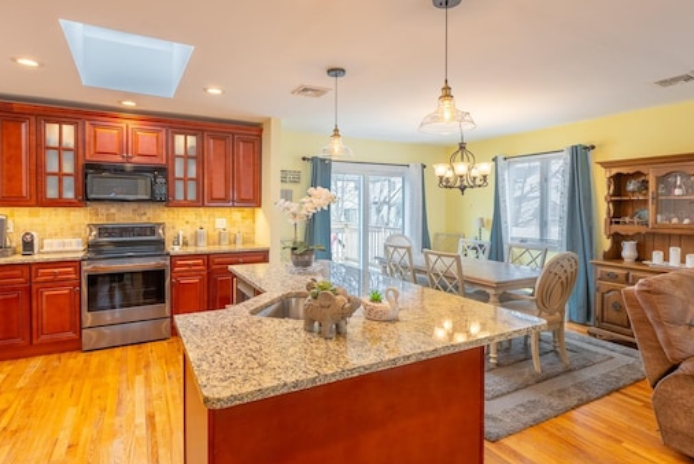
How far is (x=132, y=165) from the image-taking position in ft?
14.3

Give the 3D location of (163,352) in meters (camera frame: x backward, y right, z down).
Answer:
(-4.06, -1.73, 1.13)

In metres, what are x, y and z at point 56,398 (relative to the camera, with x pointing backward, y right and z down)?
(-3.11, -2.08, 1.19)

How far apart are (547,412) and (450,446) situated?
144cm

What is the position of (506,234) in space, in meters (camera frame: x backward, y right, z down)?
(-5.84, 2.25, 0.02)

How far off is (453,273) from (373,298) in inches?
79.3

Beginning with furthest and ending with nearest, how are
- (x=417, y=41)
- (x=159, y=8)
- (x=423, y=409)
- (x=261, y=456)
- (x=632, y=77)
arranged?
1. (x=632, y=77)
2. (x=417, y=41)
3. (x=159, y=8)
4. (x=423, y=409)
5. (x=261, y=456)

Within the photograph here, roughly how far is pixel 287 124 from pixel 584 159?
3.59 metres

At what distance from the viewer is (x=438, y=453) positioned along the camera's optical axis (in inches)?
68.1

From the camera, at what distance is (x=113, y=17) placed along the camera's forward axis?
2259mm

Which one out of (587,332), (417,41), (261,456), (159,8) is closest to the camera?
(261,456)

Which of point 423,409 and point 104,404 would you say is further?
point 104,404

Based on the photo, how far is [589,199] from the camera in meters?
4.78

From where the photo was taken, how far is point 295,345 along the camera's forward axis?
5.22 feet

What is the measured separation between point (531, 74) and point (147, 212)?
13.4ft

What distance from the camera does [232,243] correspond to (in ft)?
16.8

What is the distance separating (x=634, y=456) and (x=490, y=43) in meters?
2.55

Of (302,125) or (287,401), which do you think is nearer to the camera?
(287,401)

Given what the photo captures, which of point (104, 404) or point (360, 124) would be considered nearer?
point (104, 404)

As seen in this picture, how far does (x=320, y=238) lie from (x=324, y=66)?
2.91 metres

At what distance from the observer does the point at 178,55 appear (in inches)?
131

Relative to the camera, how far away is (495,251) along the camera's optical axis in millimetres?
5917

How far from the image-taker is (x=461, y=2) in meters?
2.05
